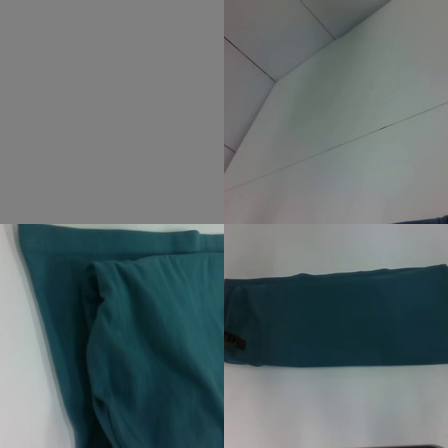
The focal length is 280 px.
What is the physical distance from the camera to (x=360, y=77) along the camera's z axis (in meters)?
0.74

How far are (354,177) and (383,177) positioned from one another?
66mm

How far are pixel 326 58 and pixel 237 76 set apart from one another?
1.354 feet

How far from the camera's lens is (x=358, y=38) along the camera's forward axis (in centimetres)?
95.9

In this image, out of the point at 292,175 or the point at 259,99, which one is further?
the point at 259,99

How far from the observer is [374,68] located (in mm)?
719

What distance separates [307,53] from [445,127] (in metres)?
0.88

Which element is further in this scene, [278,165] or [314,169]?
[278,165]

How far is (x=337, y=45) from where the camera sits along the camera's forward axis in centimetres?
106.4

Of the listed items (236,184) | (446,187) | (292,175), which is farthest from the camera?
(236,184)

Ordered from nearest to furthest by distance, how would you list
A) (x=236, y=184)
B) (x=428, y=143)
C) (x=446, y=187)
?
1. (x=446, y=187)
2. (x=428, y=143)
3. (x=236, y=184)

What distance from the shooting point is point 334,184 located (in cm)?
51.8

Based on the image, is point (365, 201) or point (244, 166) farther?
point (244, 166)

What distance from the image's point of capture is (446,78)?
49.2 cm

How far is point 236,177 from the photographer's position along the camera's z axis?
0.90 meters

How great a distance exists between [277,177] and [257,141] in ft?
1.06

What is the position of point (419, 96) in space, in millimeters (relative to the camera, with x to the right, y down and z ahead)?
(151, -28, 511)

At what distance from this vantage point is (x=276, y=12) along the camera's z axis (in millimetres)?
1101

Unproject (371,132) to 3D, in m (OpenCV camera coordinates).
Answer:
(0.068, 0.040, 0.543)

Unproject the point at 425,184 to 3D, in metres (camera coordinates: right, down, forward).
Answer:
(0.120, 0.096, 0.377)

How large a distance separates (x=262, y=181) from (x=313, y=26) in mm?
643

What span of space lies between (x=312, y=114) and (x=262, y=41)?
0.55 m

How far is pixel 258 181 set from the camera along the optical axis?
76.3cm
